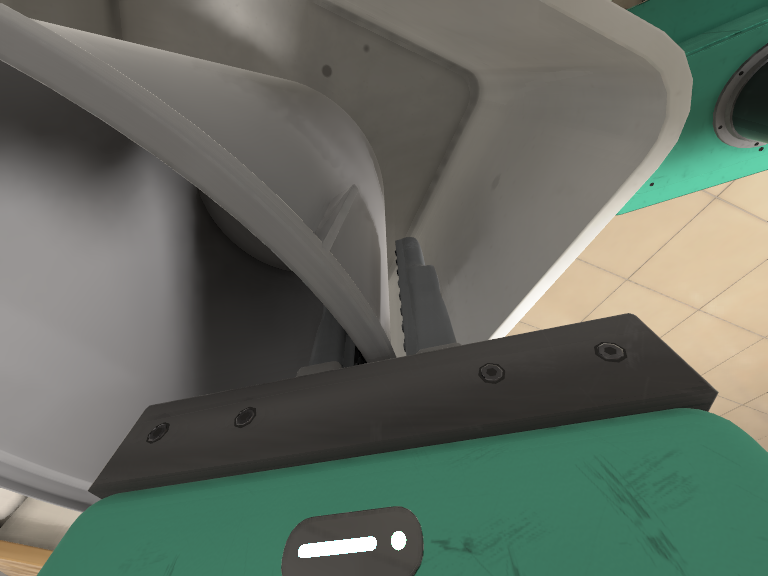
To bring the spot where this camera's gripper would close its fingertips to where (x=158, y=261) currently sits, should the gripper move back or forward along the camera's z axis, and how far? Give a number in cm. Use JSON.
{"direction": "forward", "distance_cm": 14.6}

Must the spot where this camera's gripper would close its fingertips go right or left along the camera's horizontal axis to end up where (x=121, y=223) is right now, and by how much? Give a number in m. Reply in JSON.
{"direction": "left", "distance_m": 0.225}

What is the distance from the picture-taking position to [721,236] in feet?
3.307

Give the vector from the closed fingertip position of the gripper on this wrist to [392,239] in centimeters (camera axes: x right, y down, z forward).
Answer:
(1.4, -6.6, 35.7)

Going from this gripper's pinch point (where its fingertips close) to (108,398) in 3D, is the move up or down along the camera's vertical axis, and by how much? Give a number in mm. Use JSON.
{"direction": "down", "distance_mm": 97}

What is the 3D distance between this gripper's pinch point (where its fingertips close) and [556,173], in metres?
0.121

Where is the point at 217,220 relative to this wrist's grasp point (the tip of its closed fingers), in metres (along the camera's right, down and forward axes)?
(-0.194, -0.066, 0.210)

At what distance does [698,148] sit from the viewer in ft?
2.174

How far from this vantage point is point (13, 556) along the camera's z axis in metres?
0.613

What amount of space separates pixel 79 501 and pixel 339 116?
0.322 meters

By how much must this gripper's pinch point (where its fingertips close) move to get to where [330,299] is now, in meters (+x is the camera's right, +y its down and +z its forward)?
(-0.013, 0.016, -0.078)

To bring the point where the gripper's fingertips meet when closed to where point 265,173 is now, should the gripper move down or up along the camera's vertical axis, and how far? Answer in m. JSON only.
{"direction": "up", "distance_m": 0.019}

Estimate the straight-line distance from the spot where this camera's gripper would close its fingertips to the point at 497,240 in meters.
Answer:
0.115

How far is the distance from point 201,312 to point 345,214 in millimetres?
281

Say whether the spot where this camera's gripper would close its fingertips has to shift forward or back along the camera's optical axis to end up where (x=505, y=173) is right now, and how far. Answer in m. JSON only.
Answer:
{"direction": "forward", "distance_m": 0.098}

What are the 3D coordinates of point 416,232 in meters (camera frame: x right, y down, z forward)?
(0.049, -0.084, 0.473)

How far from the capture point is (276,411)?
0.209ft

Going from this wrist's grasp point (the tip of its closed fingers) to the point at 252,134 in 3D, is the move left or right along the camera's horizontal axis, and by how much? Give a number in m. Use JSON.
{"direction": "left", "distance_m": 0.042}

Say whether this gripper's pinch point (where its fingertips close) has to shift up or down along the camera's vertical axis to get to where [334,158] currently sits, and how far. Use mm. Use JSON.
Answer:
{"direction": "up", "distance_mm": 52}
